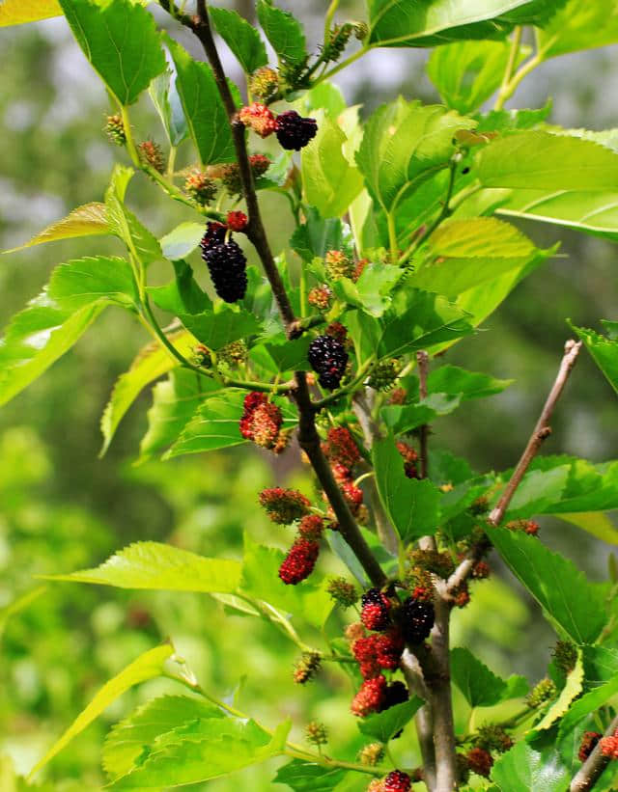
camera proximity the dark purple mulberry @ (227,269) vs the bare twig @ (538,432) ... the dark purple mulberry
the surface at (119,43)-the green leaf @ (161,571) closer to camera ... the surface at (119,43)
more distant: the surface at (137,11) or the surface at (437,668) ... the surface at (437,668)
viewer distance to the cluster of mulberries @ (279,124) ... 449 mm
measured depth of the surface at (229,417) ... 481 mm
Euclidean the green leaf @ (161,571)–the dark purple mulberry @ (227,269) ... 114 mm
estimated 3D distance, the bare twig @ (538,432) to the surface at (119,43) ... 201 mm
